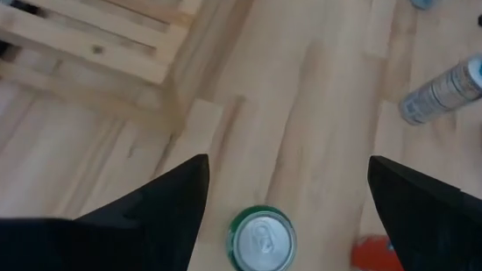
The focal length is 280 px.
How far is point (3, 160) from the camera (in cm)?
33.0
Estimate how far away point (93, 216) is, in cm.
6.0
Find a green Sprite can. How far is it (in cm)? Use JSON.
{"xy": [261, 237], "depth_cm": 24.5}
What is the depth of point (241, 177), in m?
0.379
